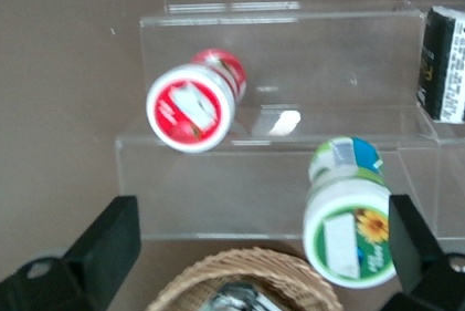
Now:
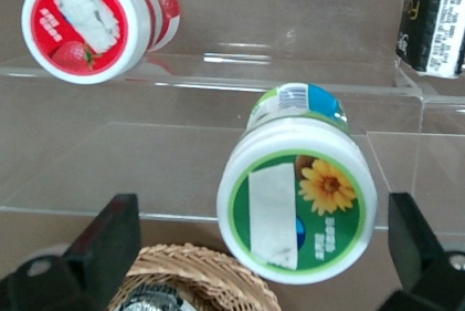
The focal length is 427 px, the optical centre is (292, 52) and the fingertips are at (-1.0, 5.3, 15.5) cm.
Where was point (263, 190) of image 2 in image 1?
[334, 231]
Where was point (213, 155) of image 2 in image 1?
[284, 191]
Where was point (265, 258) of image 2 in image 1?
[337, 272]
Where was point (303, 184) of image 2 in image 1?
[359, 225]
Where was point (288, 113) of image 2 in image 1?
[344, 173]
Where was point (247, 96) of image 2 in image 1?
[307, 148]
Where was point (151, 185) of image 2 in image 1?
[241, 214]
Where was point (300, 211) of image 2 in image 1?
[359, 243]
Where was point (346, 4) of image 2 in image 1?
[375, 59]
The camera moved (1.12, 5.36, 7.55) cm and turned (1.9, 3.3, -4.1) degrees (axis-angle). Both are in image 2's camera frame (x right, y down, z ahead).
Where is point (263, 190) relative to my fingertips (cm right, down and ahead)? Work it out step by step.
In image 1: (334, 231)
Lens distortion: small
With the camera's turn undone = (334, 231) rotated by (-1.9, -3.3, 4.1) degrees = (296, 249)
Disparity in y = 249 - 190 = 59 px
Pixels from centre = 249 - 52 = 197 px
Depth = (focal length · move down - pixels from centre · move ahead) / disparity = (427 · 5.36 - 197 · 7.55) / 59 = (2288.72 - 1487.35) / 59 = 801.37 / 59 = 13.6 cm
Right of the camera = (x - centre x) · depth / focal length = (263 - 292) · 13.6 / 427 = -0.9 cm
Down from the camera = (y - centre y) · depth / focal length = (190 - 52) · 13.6 / 427 = 4.4 cm
Offset = (right, down, depth) - fingertips = (-0.9, 4.4, 13.6) - (-1.0, 5.3, 15.5) = (0.1, -0.9, -1.9) cm
Would the fingertips close on that exact spot? maybe
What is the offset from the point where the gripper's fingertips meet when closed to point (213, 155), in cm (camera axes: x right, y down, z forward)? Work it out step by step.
In image 1: (284, 191)
Lens distortion: small
With the camera's turn undone = (284, 191) rotated by (-1.9, -3.3, 4.1) degrees = (249, 206)
Disparity in y = 206 - 155 = 51 px
Pixels from centre = 206 - 52 = 154 px
Depth = (focal length · move down - pixels from centre · move ahead) / disparity = (427 · 5.36 - 154 · 7.55) / 51 = (2288.72 - 1162.7) / 51 = 1126.02 / 51 = 22.1 cm
Right of the camera = (x - centre x) · depth / focal length = (213 - 292) · 22.1 / 427 = -4.1 cm
Down from the camera = (y - centre y) · depth / focal length = (155 - 52) · 22.1 / 427 = 5.3 cm
Offset = (right, down, depth) - fingertips = (-4.1, 5.3, 22.1) - (-1.0, 5.3, 15.5) = (-3.1, 0.0, 6.6) cm
Would the fingertips close on that exact spot? no
